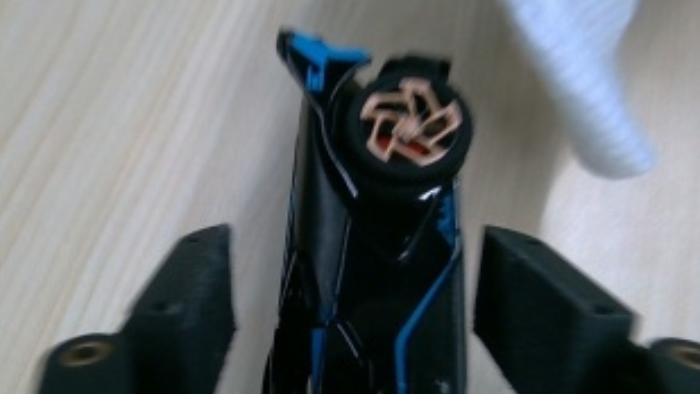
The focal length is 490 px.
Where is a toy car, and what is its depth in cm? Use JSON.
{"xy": [363, 379], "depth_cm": 7.5}
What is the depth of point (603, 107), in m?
0.093
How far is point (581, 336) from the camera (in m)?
0.069
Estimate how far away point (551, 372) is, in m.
0.074
